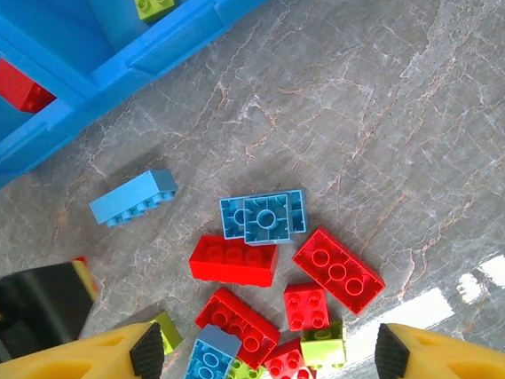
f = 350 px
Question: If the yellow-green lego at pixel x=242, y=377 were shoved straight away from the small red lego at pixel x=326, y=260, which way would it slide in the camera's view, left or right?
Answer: Left

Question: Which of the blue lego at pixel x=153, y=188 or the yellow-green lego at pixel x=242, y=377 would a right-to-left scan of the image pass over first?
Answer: The yellow-green lego

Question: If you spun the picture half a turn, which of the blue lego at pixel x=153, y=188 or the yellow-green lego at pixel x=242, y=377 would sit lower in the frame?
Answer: The blue lego

